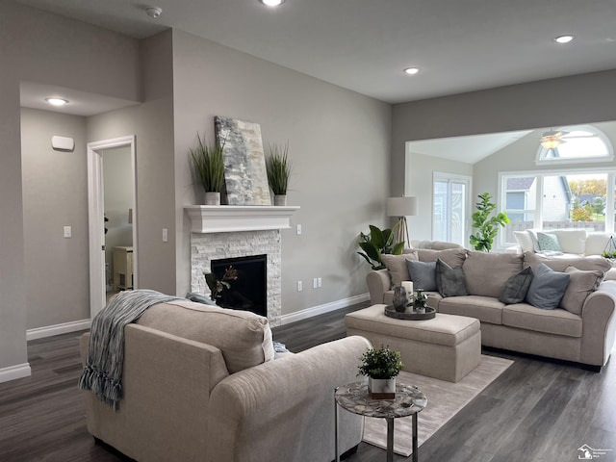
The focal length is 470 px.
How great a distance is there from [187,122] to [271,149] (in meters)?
1.14

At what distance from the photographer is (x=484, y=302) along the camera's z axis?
4555mm

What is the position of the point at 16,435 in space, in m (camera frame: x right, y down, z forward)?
(-1.76, 1.23, 2.84)

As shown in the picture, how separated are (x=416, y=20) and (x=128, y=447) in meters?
3.86

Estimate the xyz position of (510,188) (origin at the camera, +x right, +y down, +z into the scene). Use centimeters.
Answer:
(472, -100, 1096)

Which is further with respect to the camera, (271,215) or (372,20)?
(271,215)

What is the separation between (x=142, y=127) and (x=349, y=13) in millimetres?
2237

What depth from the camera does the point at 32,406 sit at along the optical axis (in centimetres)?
326

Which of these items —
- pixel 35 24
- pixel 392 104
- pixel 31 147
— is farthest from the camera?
pixel 392 104

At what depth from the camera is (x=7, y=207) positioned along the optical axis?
12.1 ft

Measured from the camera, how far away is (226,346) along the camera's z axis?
6.69 ft

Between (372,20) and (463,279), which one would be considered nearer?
(372,20)

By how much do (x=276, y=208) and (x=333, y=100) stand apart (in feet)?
6.53

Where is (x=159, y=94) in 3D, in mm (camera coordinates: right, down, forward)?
(-1402, -1284, 4441)

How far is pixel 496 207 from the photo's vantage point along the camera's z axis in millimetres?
11070

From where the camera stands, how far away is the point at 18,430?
2904 mm

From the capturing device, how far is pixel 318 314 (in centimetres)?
603

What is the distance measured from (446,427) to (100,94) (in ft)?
13.0

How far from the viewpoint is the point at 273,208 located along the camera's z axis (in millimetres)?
5023

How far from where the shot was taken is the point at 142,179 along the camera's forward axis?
4.66 m

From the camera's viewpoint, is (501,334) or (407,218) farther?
(407,218)

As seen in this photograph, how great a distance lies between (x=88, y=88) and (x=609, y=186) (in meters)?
9.64

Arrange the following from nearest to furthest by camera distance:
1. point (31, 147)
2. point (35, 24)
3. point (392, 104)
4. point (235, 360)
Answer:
point (235, 360) → point (35, 24) → point (31, 147) → point (392, 104)
